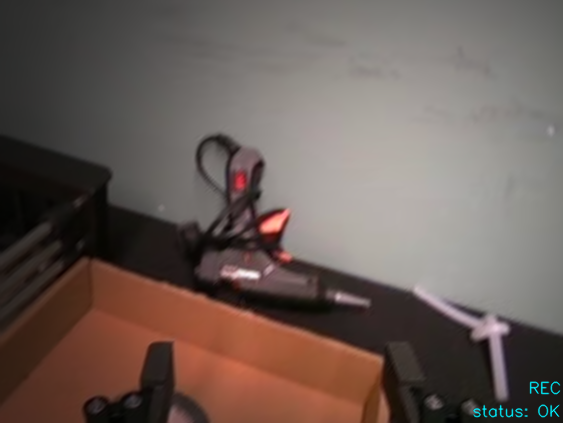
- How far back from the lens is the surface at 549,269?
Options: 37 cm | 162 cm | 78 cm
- 37 cm
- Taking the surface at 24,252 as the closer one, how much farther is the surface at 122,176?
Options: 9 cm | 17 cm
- 17 cm
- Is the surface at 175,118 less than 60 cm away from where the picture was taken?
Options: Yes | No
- Yes
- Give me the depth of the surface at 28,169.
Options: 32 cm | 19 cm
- 32 cm
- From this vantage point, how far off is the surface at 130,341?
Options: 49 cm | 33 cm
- 33 cm
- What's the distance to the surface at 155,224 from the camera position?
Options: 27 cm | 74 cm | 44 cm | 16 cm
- 44 cm
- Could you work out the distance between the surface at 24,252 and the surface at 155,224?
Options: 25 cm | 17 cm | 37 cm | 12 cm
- 17 cm
